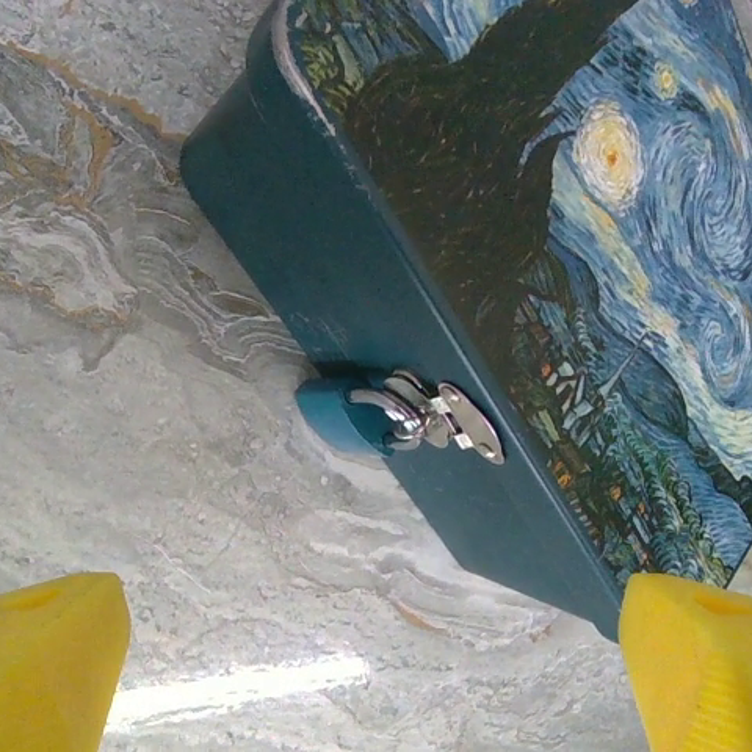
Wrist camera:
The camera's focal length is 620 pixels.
Q: Sweeping a sheet leftward across the whole view, which ends up covered last: the padlock at (345, 420) or the silver hasp at (459, 420)?
A: the padlock
Q: Knock the silver hasp at (459, 420) into the padlock at (345, 420): which way does the padlock at (345, 420) go on camera, right or left?
A: left
